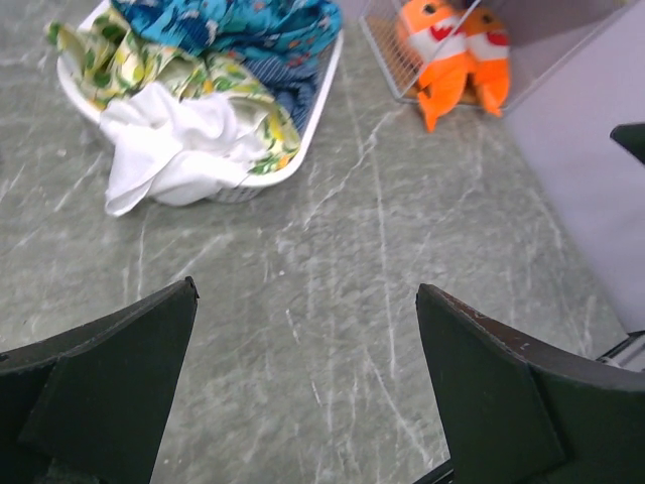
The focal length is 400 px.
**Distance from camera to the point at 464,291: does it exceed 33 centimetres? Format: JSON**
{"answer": true}

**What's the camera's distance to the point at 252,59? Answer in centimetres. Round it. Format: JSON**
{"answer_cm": 44}

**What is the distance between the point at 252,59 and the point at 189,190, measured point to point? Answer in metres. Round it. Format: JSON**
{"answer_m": 0.18}

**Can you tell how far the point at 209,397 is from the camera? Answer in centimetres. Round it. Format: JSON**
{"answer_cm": 36}

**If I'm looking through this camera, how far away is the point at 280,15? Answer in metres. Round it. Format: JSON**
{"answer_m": 0.48}

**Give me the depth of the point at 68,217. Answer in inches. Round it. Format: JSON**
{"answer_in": 15}

